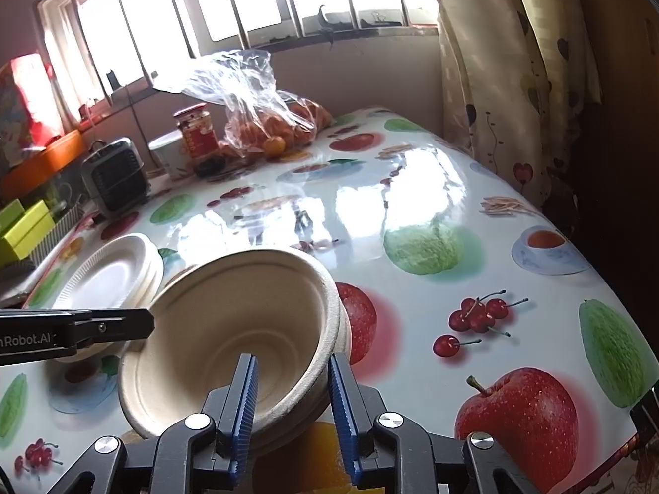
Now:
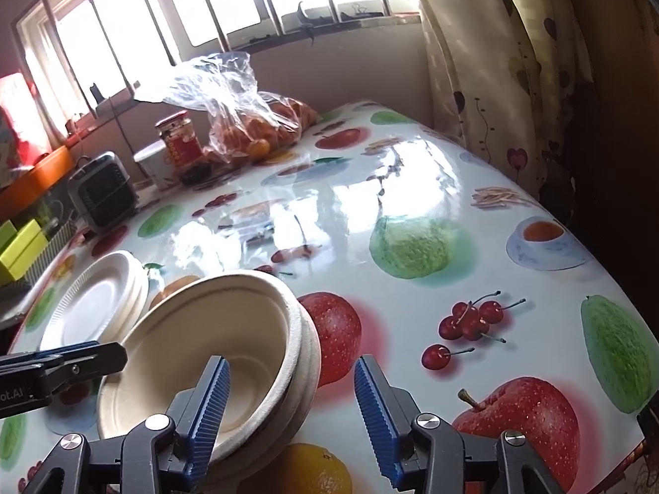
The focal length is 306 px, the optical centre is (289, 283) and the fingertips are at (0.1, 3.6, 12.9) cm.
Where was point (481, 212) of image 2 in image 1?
[489, 218]
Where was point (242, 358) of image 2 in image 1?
[268, 333]
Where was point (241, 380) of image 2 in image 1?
[267, 355]
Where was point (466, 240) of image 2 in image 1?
[475, 243]
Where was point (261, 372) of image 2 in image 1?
[287, 348]
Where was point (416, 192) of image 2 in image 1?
[428, 196]
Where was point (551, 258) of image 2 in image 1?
[553, 264]
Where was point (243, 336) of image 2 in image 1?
[271, 312]
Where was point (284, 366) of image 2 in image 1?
[323, 342]
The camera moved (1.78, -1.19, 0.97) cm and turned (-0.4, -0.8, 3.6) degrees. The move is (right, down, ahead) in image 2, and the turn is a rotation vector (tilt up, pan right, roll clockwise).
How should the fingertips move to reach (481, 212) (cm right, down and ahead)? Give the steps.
Match in image 1: (489, 218)
Lens distortion: too large to triangulate
Estimated depth ≈ 23.9 cm
Right of the camera ≈ 18.0 cm
Down from the camera ≈ -6.7 cm
Offset = (right, down, depth) − fingertips = (18.0, -6.7, 23.9) − (0.1, 3.6, 12.9) = (17.9, -10.3, 11.0) cm
Is that point where the fingertips would close? no
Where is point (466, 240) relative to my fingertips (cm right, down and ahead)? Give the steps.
Match in image 1: (475, 243)
Lens distortion: too large to triangulate
Estimated depth ≈ 22.3 cm
Right of the camera ≈ 14.8 cm
Down from the camera ≈ -3.6 cm
Offset = (right, down, depth) − fingertips = (14.8, -3.6, 22.3) − (0.1, 3.6, 12.9) = (14.7, -7.2, 9.4) cm
Is that point where the fingertips would close? no
